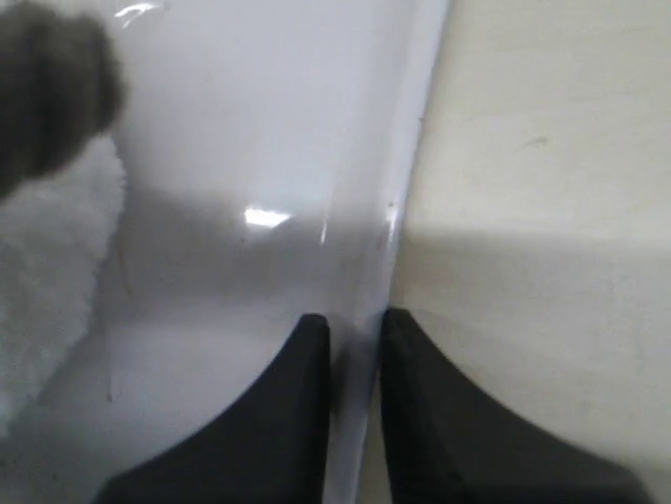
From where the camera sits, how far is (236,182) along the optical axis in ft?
0.449

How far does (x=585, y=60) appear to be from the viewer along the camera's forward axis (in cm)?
12.5

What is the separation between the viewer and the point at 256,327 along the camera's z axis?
13.4 centimetres

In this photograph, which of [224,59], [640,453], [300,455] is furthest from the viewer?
[224,59]

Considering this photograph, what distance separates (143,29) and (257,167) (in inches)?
2.03

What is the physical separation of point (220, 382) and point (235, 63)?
0.085 meters

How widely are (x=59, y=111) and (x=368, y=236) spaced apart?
8.9cm

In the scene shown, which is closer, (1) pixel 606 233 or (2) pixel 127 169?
(1) pixel 606 233

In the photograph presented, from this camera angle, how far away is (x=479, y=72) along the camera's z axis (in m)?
0.129

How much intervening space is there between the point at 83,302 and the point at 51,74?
0.062 m

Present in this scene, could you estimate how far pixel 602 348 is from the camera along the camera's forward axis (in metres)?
0.120

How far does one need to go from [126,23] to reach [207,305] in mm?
82

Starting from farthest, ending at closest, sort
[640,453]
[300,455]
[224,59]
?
[224,59]
[640,453]
[300,455]

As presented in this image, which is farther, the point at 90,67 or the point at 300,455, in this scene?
the point at 90,67

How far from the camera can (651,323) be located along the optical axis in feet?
0.389

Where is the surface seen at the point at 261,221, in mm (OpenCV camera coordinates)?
(-19, -3, 135)

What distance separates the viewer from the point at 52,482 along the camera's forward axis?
0.470 feet

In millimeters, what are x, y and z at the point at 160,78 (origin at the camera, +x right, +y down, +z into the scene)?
(-48, -42, 143)

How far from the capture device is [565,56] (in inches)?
4.94

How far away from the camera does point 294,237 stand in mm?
133

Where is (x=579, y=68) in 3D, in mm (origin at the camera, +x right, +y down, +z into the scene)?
(58, -39, 125)
